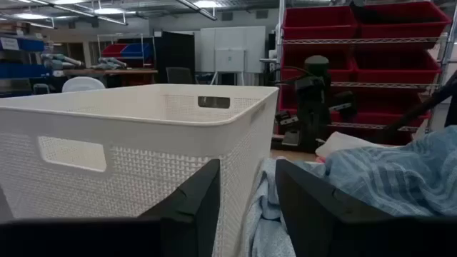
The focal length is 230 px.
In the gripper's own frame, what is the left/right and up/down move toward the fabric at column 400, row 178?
8.0 inches to the right, then 3.9 inches down

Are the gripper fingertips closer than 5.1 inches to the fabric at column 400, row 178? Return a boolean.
False

